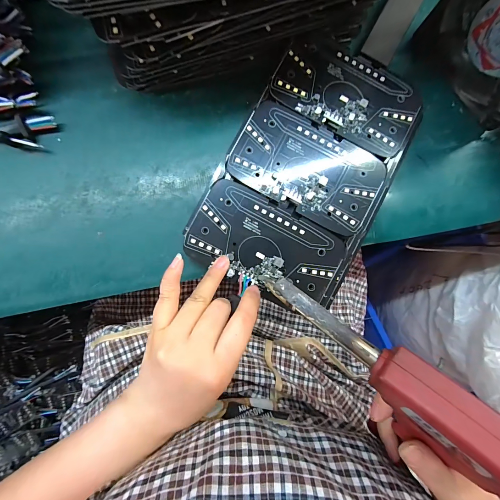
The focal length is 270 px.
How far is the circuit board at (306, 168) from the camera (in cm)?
23.4
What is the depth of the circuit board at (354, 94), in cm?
24.1
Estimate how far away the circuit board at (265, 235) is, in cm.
23.3
